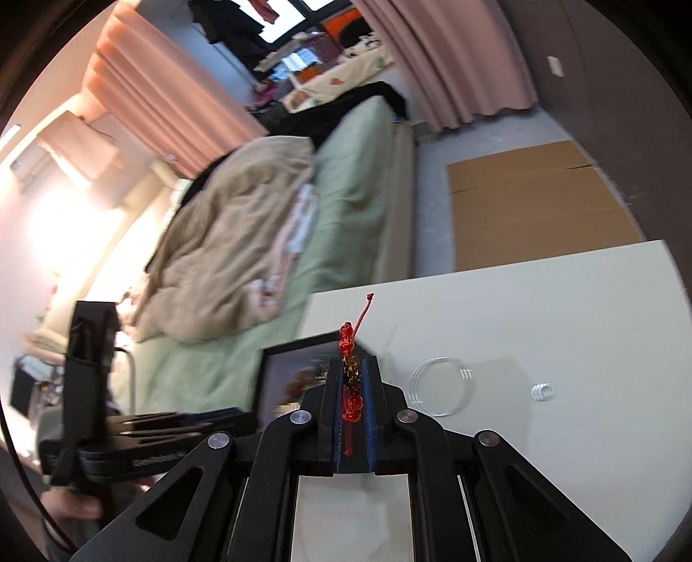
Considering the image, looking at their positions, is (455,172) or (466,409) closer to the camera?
(466,409)

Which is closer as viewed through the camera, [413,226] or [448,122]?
[413,226]

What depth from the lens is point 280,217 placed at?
51.3cm

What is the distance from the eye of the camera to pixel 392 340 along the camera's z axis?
0.839 feet

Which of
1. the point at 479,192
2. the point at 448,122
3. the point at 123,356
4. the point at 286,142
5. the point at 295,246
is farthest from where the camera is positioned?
the point at 448,122

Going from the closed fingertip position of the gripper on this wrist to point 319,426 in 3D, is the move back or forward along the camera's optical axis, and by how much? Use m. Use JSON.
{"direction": "back", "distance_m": 0.055}

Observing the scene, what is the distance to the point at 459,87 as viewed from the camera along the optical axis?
0.98 m

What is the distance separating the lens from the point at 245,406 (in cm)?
31.9

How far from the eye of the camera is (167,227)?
73.9 cm

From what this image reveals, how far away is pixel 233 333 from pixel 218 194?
1.377ft

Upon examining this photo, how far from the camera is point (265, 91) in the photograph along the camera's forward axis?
183.3 cm

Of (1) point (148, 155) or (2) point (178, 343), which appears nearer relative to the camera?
(2) point (178, 343)

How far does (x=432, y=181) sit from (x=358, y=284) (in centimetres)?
86.1

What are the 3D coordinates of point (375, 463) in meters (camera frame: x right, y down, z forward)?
(0.007, 0.045, 0.062)

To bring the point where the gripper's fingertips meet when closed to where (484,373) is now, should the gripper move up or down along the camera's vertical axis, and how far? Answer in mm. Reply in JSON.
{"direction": "down", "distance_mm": 25}

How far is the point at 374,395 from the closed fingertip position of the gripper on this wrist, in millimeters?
43

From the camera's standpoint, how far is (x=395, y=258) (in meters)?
0.67

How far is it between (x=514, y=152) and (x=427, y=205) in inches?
20.05

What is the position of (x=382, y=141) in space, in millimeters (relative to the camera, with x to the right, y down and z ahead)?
(111, -523, 782)

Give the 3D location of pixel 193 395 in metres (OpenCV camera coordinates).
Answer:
(-0.286, 0.181, 0.406)

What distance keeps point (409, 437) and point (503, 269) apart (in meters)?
0.21

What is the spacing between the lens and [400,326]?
260 millimetres

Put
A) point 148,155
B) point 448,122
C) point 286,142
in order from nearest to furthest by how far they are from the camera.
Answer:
1. point 286,142
2. point 448,122
3. point 148,155

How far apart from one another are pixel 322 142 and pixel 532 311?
89.4 centimetres

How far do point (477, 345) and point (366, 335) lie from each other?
0.380 ft

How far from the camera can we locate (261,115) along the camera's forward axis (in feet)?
5.00

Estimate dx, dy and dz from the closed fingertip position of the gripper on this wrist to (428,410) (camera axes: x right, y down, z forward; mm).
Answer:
(63, 56, 68)
